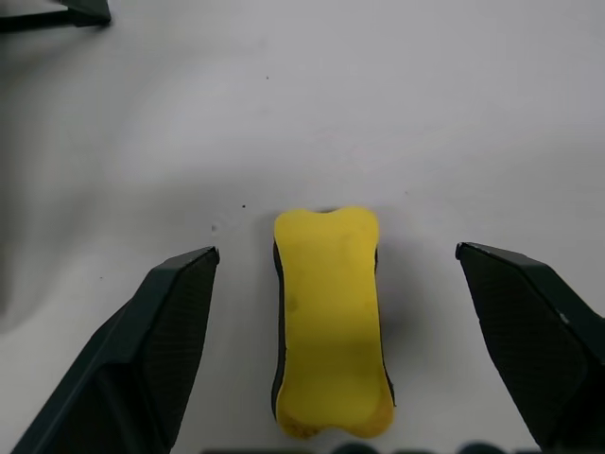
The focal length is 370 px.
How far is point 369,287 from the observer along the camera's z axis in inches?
4.59

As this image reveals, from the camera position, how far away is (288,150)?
0.524 ft

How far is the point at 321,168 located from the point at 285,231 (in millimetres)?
42

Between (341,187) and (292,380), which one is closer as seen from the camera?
(292,380)

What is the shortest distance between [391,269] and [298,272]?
37mm

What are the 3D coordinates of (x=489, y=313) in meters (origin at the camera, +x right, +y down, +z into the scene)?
(0.047, 0.021, 0.090)

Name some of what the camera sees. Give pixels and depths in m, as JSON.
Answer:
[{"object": "eraser", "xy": [329, 312], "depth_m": 0.114}]

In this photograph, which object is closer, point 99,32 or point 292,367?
point 292,367

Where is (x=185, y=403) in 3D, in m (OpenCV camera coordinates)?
(-0.024, 0.038, 0.079)

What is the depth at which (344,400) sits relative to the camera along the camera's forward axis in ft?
0.340

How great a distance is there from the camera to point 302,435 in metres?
0.103

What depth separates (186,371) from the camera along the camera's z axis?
78 millimetres

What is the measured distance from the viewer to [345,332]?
4.37 inches

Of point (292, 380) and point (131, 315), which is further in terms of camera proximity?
point (292, 380)

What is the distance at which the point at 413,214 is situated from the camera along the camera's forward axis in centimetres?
14.4

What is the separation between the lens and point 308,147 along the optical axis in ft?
0.526

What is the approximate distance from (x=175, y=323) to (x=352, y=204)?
0.093 meters

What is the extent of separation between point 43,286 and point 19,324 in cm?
1.5
